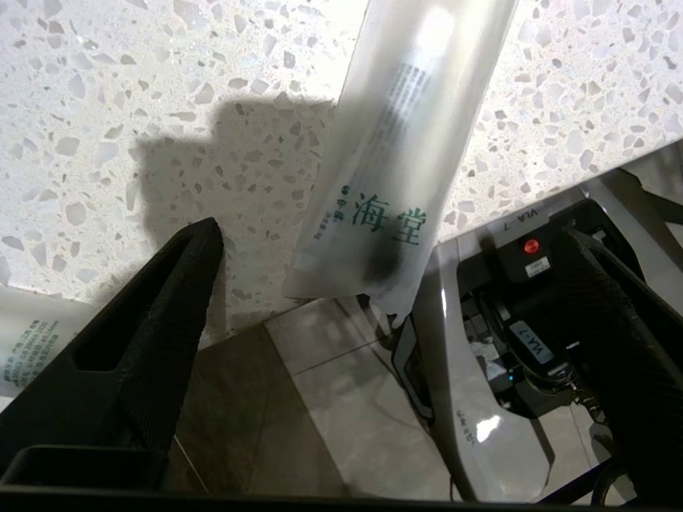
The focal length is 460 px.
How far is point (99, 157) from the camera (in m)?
0.122
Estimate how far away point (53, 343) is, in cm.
11.8
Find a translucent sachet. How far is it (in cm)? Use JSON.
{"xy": [402, 156], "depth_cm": 11.2}
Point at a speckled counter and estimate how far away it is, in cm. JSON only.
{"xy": [36, 106], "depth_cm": 11.8}
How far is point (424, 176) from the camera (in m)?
0.113
